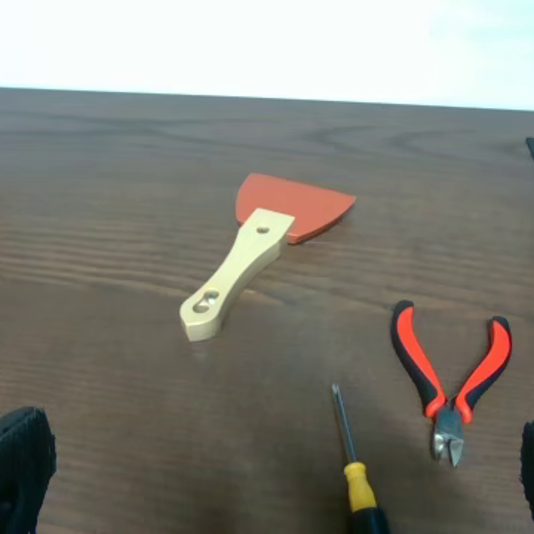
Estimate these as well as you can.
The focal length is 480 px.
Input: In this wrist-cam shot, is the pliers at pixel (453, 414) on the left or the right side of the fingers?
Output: right
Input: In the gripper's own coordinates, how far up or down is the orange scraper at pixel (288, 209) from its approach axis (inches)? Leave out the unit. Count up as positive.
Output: -2.2
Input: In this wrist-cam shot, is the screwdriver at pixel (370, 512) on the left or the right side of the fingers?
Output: right
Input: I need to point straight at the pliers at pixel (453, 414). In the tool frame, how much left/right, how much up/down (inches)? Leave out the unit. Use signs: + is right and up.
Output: (3.4, -4.3)
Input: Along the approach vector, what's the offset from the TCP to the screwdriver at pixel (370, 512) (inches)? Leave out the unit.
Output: 2.8
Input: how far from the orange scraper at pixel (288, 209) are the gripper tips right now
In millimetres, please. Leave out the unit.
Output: 302
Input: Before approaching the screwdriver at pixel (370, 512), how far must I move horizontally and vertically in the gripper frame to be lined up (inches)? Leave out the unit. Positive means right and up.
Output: (1.4, -4.6)
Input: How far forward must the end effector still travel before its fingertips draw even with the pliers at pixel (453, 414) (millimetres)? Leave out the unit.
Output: 123
